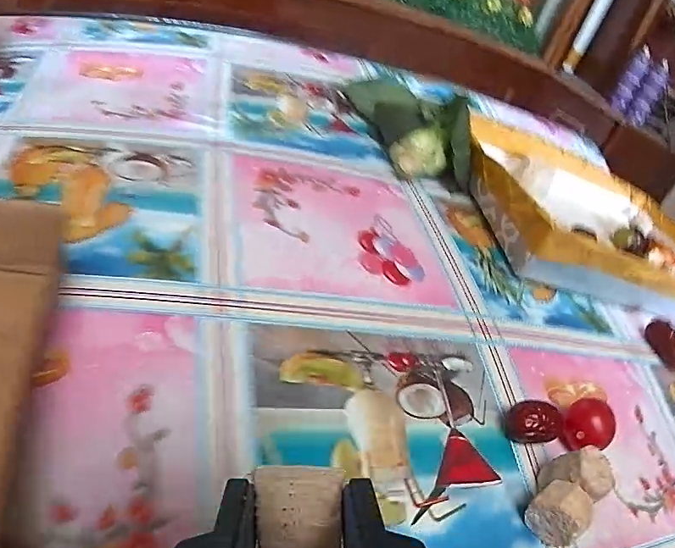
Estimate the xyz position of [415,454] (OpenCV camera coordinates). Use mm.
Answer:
(34, 75, 209)

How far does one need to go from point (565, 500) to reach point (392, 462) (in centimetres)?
7.6

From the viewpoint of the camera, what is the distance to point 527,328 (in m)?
0.304

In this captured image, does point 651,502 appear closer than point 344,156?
Yes

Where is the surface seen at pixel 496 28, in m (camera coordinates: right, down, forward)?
(0.436, -0.684, 1.272)

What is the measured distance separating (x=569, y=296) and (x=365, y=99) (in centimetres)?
22.9

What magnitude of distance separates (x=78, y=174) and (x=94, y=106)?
0.097m

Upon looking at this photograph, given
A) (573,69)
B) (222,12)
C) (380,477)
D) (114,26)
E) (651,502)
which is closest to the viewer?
(380,477)

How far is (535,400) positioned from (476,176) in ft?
0.678

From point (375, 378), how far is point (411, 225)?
138 millimetres

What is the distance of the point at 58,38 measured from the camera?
0.397 metres

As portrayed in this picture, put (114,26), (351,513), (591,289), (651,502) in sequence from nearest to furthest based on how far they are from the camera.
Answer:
(351,513)
(651,502)
(591,289)
(114,26)

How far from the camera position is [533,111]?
4.624 feet

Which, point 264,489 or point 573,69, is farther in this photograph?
point 573,69

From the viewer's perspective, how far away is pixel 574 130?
4.525 ft

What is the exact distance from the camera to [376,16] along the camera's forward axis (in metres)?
1.150

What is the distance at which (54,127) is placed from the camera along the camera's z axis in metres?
0.305

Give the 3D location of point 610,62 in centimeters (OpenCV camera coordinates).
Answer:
(85.3, -69.5, 138.7)

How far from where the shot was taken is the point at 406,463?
0.203 m

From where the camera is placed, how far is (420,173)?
395 mm

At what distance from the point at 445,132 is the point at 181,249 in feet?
0.746

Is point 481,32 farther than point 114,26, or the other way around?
point 481,32

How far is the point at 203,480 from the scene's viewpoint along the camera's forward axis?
16.9cm
